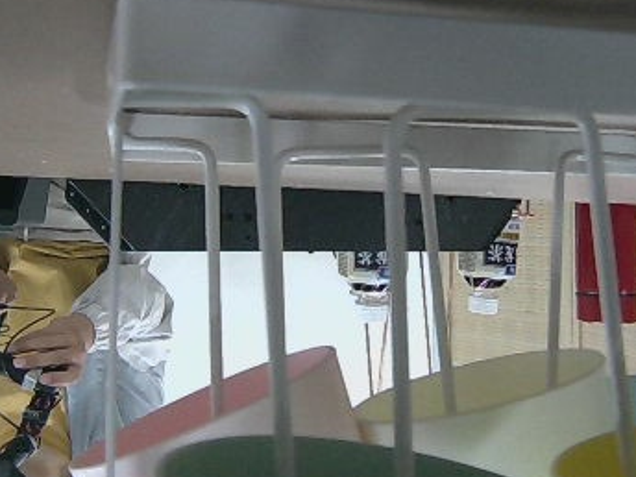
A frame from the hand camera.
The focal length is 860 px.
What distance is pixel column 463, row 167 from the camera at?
0.272 meters
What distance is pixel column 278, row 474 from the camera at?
0.156 meters
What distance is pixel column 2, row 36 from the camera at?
0.159 meters
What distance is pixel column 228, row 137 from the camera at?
0.258 meters
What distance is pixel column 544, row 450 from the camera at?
0.223 meters
